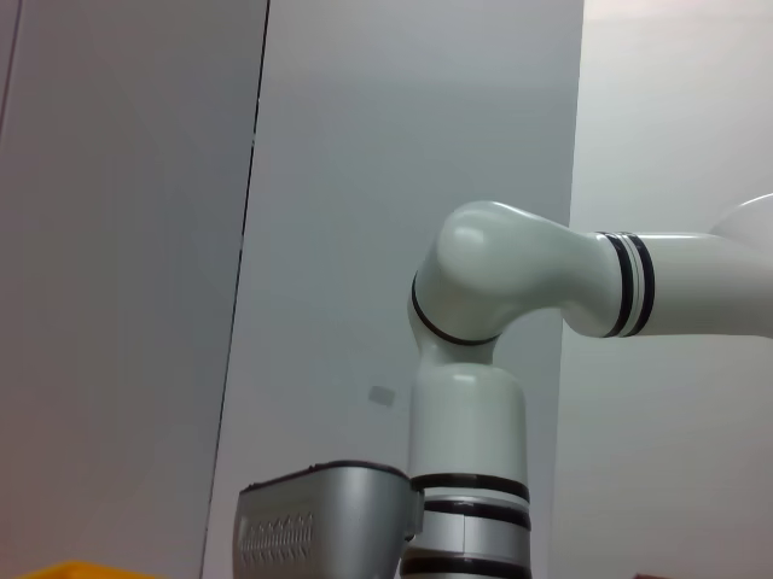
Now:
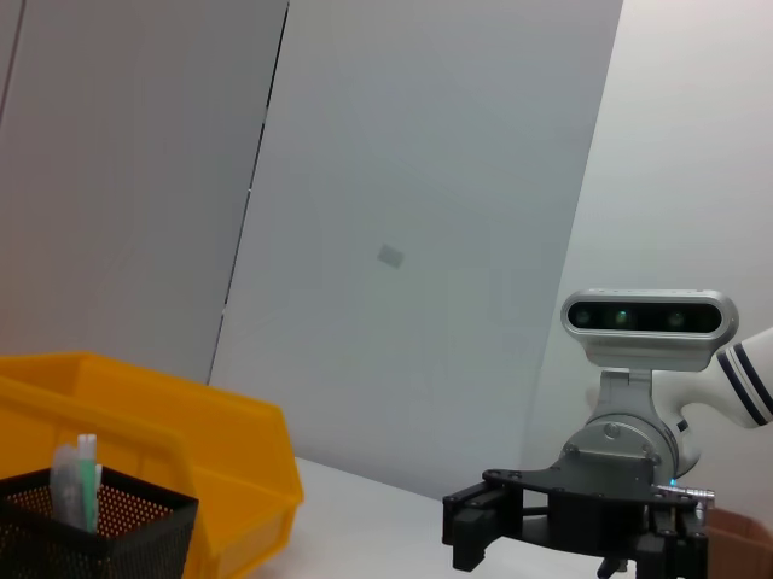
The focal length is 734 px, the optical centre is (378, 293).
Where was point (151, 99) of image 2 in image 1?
[124, 276]
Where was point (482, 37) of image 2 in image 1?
[444, 171]
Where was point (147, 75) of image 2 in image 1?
[118, 253]
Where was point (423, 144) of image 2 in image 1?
[400, 278]
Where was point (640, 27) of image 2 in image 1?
[584, 126]
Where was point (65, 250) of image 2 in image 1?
[44, 448]
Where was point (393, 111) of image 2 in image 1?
[366, 250]
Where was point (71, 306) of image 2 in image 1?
[54, 507]
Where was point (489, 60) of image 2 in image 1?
[454, 192]
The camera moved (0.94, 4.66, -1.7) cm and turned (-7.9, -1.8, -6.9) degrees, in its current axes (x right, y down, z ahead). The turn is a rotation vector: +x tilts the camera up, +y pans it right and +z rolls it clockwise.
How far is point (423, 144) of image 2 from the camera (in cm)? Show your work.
Match in image 1: (400, 278)
Lens distortion: small
Without the rotation = (400, 278) rotated by (7.9, 1.8, 6.9) degrees = (431, 180)
Shift in y = 180 - 144 = 36 px
Pixels from centre = 180 - 293 = -113 px
Depth = (focal length · move down - pixels from centre · move ahead) / shift = (734 · 4.66 - (-113) · (-1.7)) / 36 = (3420.44 - 192.1) / 36 = 3228.34 / 36 = 89.7 cm
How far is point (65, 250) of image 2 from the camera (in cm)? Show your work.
Match in image 1: (44, 448)
Lens distortion: small
Without the rotation = (44, 448) rotated by (7.9, 1.8, 6.9) degrees = (67, 305)
Shift in y = 305 - 250 = 55 px
Pixels from centre = 305 - 293 = 12 px
Depth = (focal length · move down - pixels from centre · move ahead) / shift = (734 · 4.66 - 12 · (-1.7)) / 55 = (3420.44 - (-20.4)) / 55 = 3440.84 / 55 = 62.6 cm
